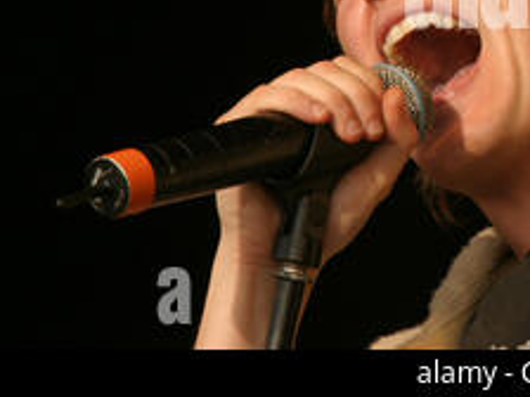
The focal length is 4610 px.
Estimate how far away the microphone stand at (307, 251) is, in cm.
221.5
